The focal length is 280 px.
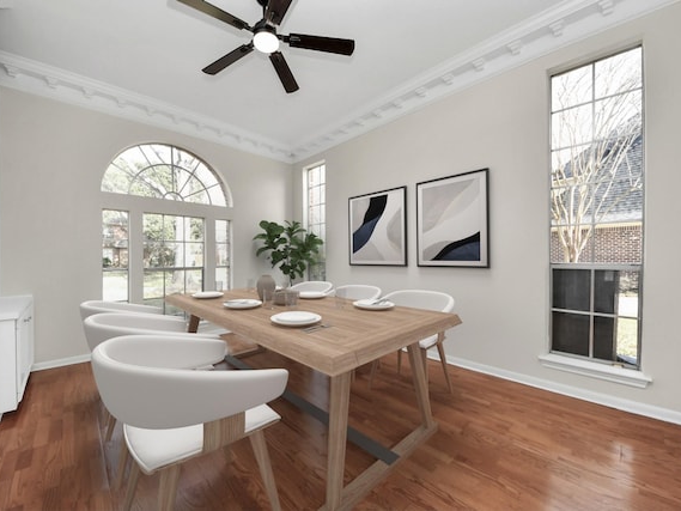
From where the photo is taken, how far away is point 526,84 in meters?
2.60

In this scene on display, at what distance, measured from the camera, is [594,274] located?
93.0 inches

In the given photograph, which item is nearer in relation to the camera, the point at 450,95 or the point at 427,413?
the point at 427,413

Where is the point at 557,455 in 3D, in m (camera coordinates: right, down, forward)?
(1.22, 1.13, 1.66)

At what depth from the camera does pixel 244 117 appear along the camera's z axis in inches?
155

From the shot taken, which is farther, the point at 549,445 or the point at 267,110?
the point at 267,110

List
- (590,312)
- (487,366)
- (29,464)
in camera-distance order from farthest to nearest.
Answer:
(487,366) > (590,312) > (29,464)

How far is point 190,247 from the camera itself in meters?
4.00

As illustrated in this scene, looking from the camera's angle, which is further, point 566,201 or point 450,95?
point 450,95

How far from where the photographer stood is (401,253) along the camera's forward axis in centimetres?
347

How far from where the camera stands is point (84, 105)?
306 cm

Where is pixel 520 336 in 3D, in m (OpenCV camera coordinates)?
(1.61, 0.73, 2.63)

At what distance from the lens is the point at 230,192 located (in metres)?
4.30

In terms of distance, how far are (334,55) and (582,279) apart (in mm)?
2995

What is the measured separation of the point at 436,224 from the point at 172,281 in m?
3.48

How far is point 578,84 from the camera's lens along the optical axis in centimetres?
245

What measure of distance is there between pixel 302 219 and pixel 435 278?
264 cm

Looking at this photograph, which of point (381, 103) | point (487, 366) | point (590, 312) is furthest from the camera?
point (381, 103)

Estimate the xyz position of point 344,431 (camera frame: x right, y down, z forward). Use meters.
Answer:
(0.01, 0.78, 1.26)

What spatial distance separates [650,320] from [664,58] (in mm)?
1806

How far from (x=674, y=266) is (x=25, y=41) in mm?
5470

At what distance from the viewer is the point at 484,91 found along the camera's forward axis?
9.30 ft

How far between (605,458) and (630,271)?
1348mm
